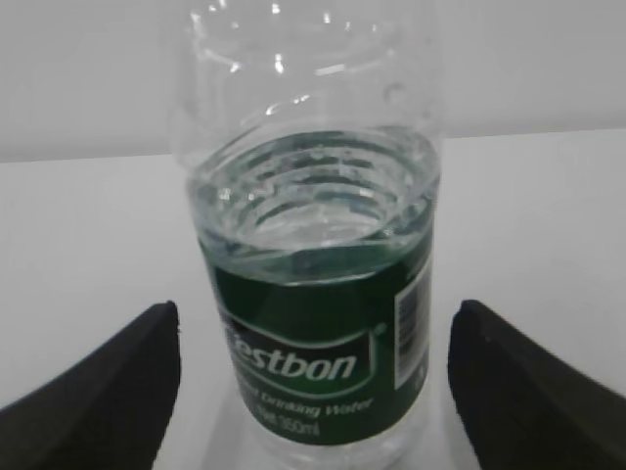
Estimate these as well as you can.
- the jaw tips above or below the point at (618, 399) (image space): above
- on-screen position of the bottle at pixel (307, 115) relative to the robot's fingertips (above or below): above
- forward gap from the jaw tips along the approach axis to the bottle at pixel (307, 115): 25cm
